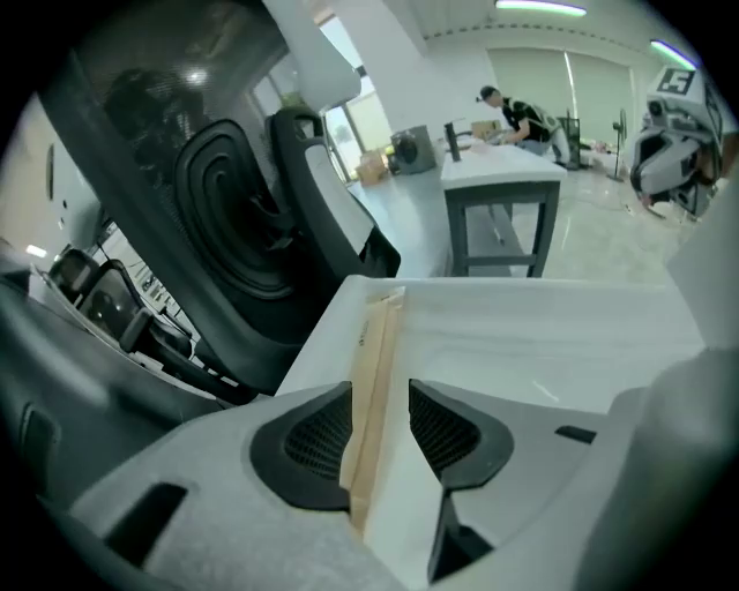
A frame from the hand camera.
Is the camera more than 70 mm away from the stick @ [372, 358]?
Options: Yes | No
Yes
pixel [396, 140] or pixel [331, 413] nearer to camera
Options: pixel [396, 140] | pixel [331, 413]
pixel [331, 413]
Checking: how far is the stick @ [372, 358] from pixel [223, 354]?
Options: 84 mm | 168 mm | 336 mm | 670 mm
168 mm
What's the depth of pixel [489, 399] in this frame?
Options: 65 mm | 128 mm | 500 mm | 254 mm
65 mm
